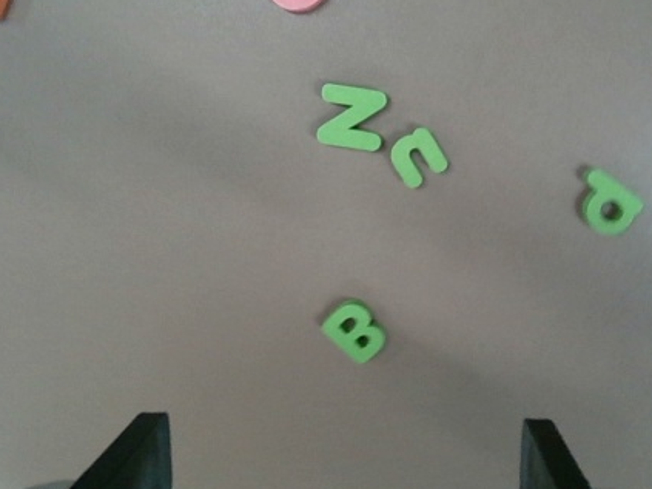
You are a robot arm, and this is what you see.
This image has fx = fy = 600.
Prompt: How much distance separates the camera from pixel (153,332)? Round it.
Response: Depth: 35 centimeters.

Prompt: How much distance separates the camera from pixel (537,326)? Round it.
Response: Depth: 31 centimeters.

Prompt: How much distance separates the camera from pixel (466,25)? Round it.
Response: Depth: 28 centimeters.

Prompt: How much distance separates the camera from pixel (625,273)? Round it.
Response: Depth: 30 centimeters.

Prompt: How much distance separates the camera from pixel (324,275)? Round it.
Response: Depth: 32 centimeters.

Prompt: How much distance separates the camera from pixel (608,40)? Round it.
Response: Depth: 27 centimeters.

